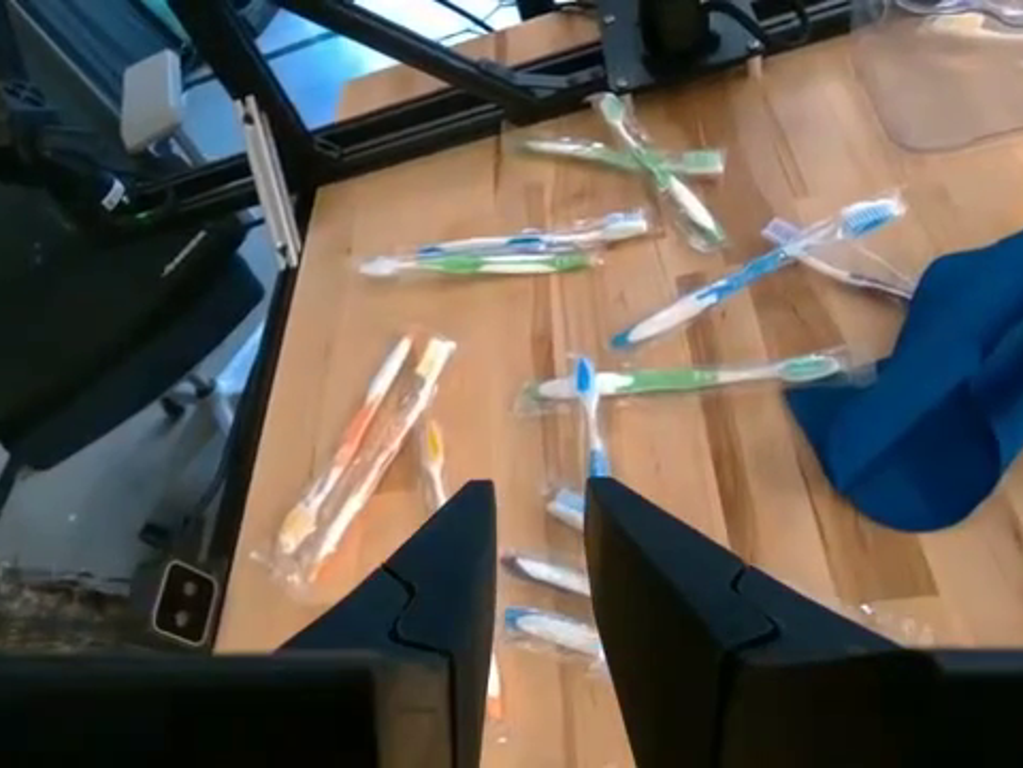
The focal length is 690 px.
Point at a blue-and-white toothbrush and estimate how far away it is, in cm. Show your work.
Location: (870, 214)
Edge pixels: (613, 343), (899, 200)
Apparent size = sqrt((899 - 613)^2 + (343 - 200)^2) = 320 px
Physical size ≈ 20.7 cm
Distance from the camera = focal length * physical size / apparent size = 690 * 20.7 / 320 = 44.6 cm
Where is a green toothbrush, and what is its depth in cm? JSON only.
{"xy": [800, 370], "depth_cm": 39.7}
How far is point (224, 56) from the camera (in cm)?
57.2
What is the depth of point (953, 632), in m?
0.306
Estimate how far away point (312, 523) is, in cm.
44.6
